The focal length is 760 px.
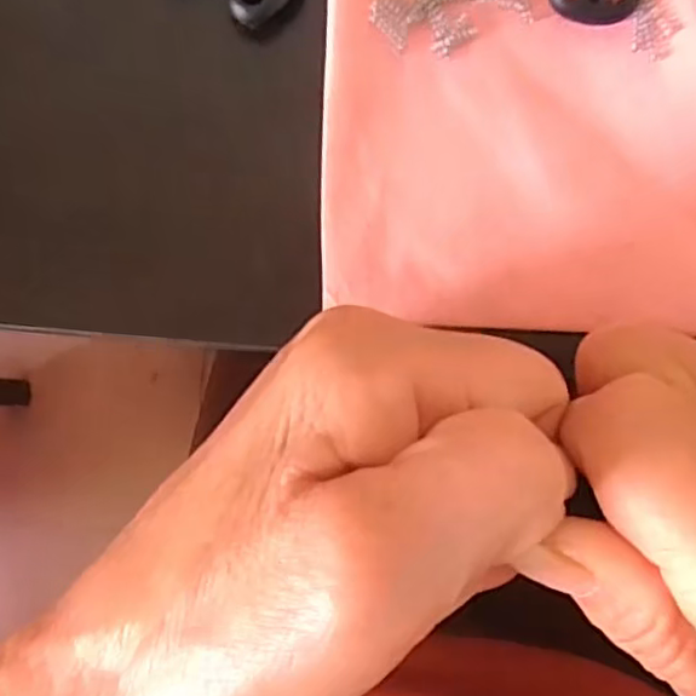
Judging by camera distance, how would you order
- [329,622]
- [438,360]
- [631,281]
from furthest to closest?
1. [631,281]
2. [438,360]
3. [329,622]

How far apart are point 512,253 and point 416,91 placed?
0.046 m

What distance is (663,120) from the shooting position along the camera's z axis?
187 mm

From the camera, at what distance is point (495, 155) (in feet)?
0.624

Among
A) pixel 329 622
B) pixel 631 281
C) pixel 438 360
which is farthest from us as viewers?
pixel 631 281

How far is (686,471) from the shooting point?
0.122 m

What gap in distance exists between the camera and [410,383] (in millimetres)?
123

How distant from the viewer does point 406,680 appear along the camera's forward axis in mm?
279

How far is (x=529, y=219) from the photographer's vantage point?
0.189m

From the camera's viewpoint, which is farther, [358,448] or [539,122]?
[539,122]

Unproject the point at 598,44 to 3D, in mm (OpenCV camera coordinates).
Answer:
(62, -74, 190)

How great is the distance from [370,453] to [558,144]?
111mm

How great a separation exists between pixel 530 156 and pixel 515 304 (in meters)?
0.037

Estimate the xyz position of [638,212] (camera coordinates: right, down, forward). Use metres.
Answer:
(0.072, -0.033, 0.188)

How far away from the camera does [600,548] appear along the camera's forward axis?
0.424 feet

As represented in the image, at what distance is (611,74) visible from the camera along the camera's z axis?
0.189m

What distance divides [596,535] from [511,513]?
1.27 inches

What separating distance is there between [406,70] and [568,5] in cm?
4.3

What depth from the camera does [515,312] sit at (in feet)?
0.609

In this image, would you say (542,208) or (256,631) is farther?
(542,208)

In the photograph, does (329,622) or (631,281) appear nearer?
(329,622)

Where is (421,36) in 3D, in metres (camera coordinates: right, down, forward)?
(0.018, -0.075, 0.188)

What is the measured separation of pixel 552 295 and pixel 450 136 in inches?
1.84
